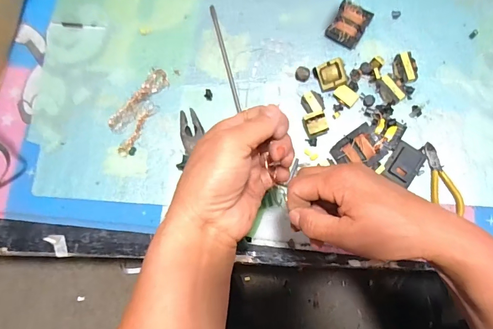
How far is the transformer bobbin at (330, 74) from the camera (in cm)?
50.0
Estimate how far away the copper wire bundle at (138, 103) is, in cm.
50.2
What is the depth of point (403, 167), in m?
0.469
